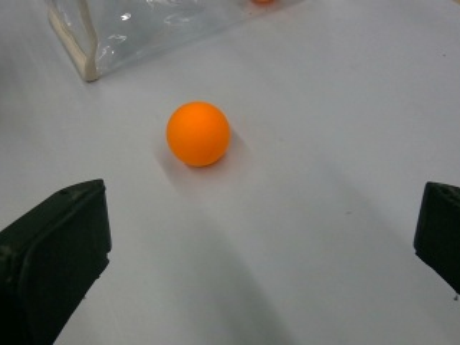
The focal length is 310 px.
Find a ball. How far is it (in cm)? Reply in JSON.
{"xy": [197, 134], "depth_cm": 18.0}
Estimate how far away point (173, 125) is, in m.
0.186
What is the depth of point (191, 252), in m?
0.177
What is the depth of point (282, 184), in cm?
19.8
